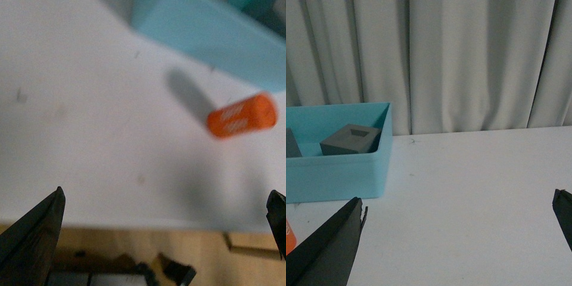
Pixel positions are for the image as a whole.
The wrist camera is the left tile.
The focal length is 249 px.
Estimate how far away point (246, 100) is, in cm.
30.6
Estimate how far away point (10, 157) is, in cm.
22.8
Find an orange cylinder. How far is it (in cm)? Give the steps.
Position in the image: (243, 115)
Edge pixels: (209, 132), (276, 106)
Apparent size = sqrt((276 - 209)^2 + (132 - 106)^2) = 72 px
Real size: about 9.1 cm
Distance = focal length * real size / apparent size = 249 * 9.1 / 72 = 31.5 cm
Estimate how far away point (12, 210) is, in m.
0.22
